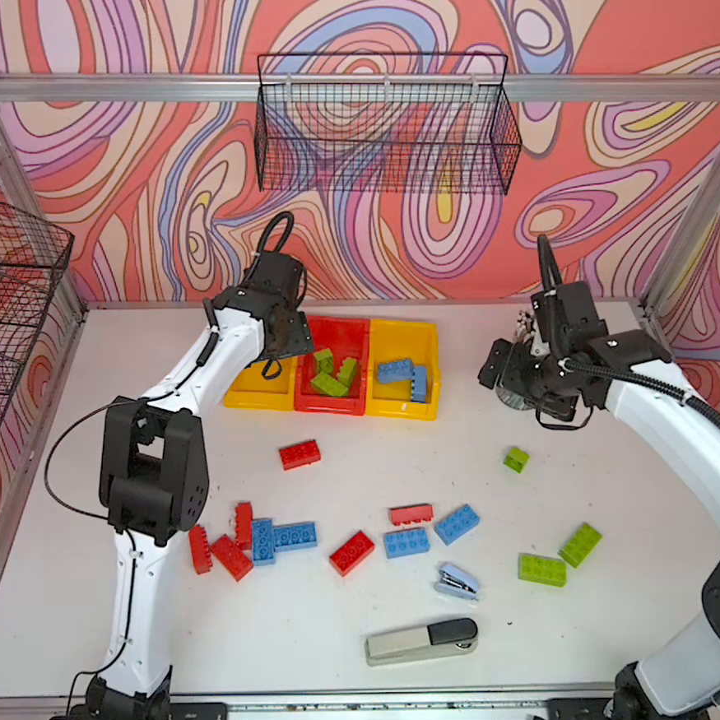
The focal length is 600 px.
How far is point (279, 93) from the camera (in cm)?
91.5
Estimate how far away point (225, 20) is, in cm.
88.8
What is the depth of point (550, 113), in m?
0.999
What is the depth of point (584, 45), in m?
0.915
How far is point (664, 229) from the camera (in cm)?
116.8
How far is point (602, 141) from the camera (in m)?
1.038
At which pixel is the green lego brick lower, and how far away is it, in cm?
(548, 572), 86.7 cm
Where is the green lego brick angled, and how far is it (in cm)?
(584, 541), 89.5 cm
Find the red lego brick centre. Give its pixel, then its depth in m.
(356, 549), 0.893 m
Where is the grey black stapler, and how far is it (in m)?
(457, 635), 0.780 m
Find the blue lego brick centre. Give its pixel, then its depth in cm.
(407, 541), 90.2 cm
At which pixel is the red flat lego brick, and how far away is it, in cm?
(406, 514), 92.5 cm
